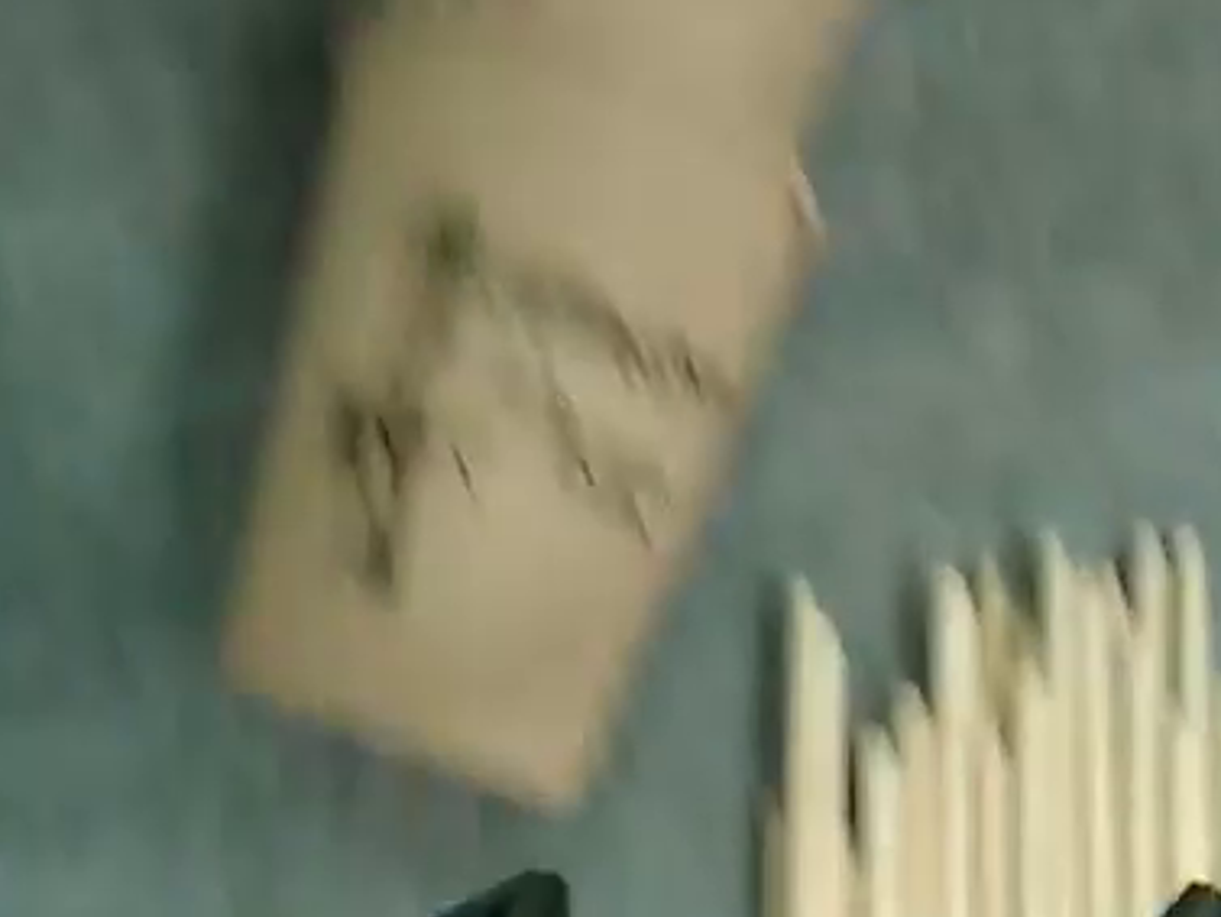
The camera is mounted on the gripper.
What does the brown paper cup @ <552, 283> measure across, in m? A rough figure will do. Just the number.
0.06
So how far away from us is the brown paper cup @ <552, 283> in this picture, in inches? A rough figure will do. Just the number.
8
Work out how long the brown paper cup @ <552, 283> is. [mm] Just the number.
91
